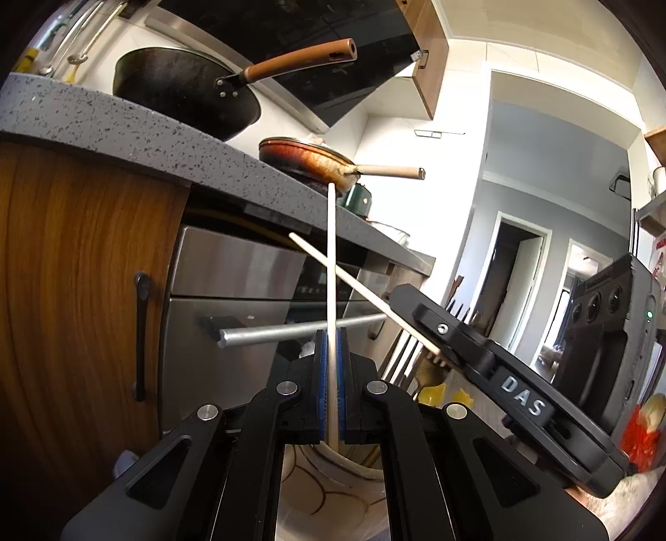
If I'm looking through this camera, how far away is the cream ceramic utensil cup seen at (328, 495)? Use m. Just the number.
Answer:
0.090
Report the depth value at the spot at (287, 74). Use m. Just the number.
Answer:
0.691
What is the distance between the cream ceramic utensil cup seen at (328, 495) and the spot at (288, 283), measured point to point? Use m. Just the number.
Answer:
0.313
